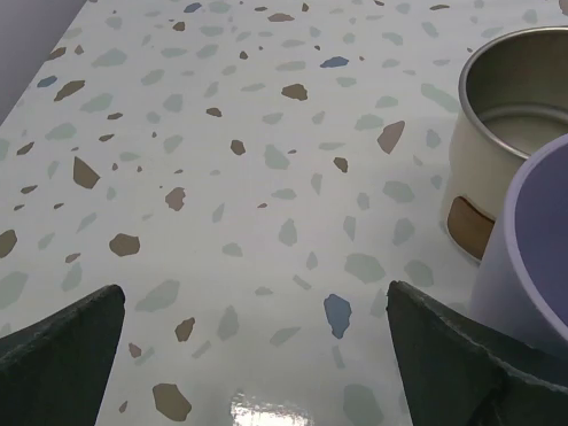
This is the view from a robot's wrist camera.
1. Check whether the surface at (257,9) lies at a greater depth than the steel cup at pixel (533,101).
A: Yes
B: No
A
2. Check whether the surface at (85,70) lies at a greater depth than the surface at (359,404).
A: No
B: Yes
B
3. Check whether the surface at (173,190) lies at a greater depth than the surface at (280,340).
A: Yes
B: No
A
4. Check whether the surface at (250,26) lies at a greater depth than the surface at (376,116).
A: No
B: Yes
B
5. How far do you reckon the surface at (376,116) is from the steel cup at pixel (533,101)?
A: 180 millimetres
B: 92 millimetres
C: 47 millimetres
B
